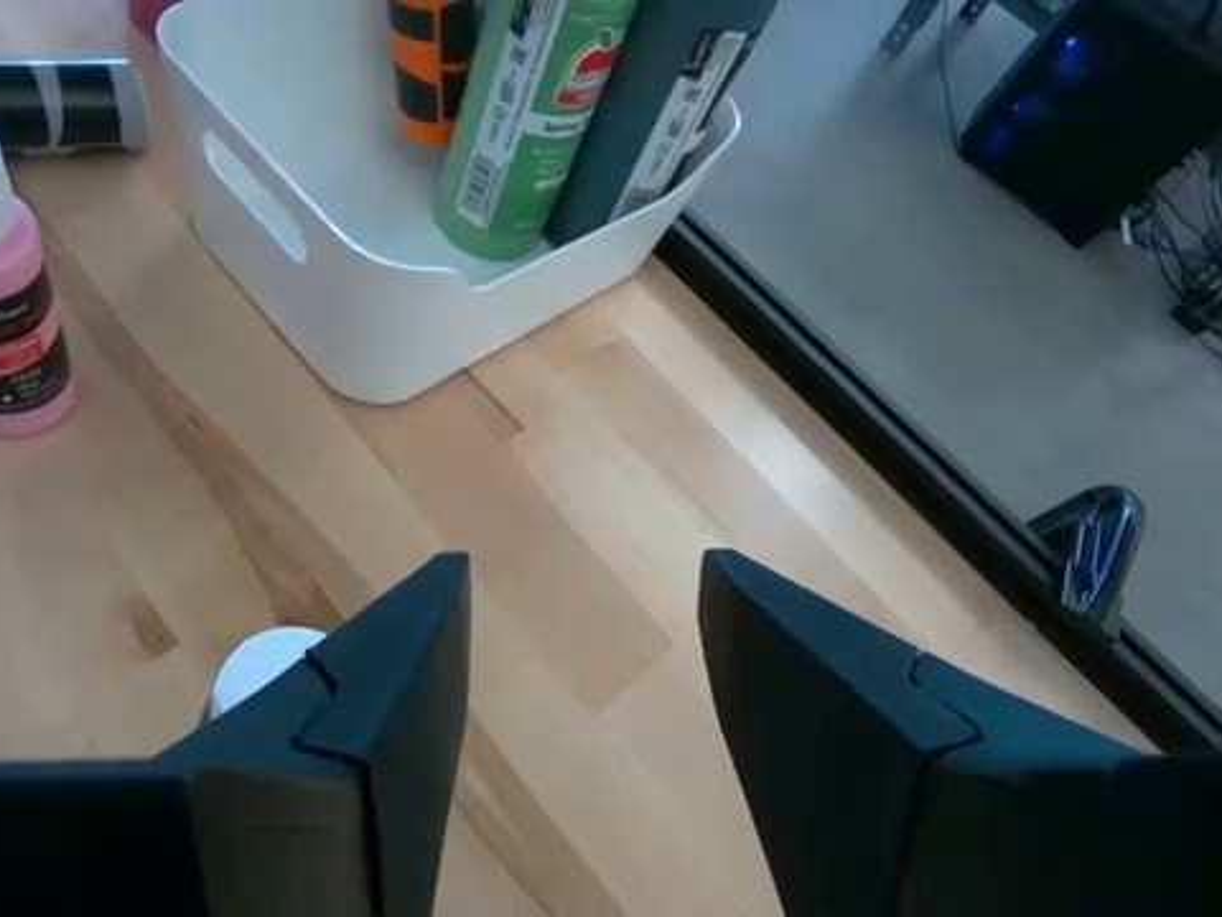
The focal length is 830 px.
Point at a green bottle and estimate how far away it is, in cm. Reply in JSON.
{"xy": [548, 42], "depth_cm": 28.0}
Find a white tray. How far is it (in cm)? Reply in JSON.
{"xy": [390, 306], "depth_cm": 25.5}
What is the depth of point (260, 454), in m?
0.284
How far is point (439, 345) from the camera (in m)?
0.290
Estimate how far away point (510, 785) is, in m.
0.248
